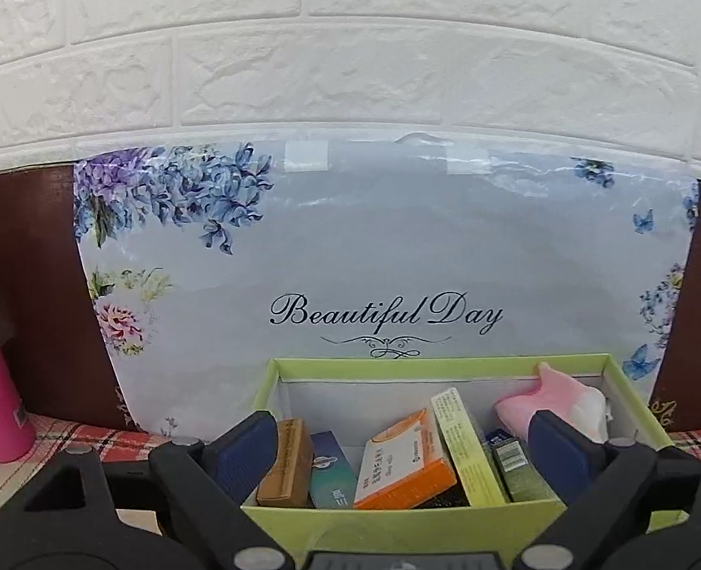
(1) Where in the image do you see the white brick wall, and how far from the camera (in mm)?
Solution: (409, 18), 294 mm
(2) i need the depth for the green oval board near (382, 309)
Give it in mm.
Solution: Not in this picture
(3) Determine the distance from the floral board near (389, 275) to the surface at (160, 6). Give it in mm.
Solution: 266 mm
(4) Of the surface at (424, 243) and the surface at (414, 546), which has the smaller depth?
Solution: The surface at (414, 546)
